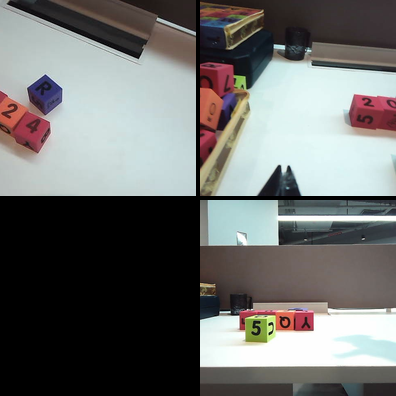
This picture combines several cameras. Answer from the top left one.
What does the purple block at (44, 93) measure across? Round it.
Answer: Approx. 7 cm.
